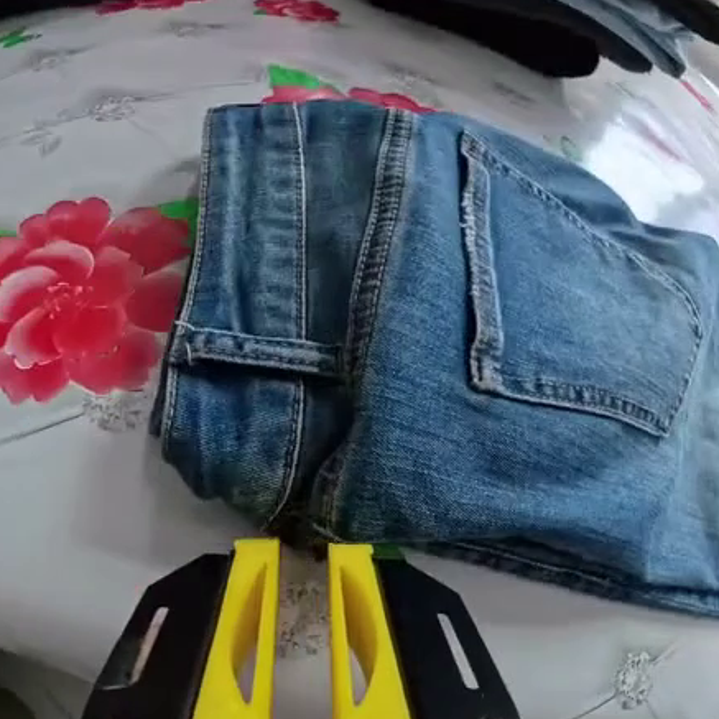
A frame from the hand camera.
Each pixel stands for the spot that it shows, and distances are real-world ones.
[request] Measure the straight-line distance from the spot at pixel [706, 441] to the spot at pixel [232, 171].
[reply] 13.1 inches.
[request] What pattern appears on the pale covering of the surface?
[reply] Red flowers with green leaves
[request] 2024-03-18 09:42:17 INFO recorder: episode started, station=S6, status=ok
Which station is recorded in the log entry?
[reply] S6
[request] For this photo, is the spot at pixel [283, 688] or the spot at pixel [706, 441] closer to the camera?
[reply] The spot at pixel [283, 688].
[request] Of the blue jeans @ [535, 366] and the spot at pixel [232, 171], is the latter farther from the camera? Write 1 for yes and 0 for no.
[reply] 1
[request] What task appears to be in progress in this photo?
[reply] Folding or handling clothing
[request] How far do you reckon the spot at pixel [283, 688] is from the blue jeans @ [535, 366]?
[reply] 6.5 inches.
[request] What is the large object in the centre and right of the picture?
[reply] It is a folded pair of blue jeans.
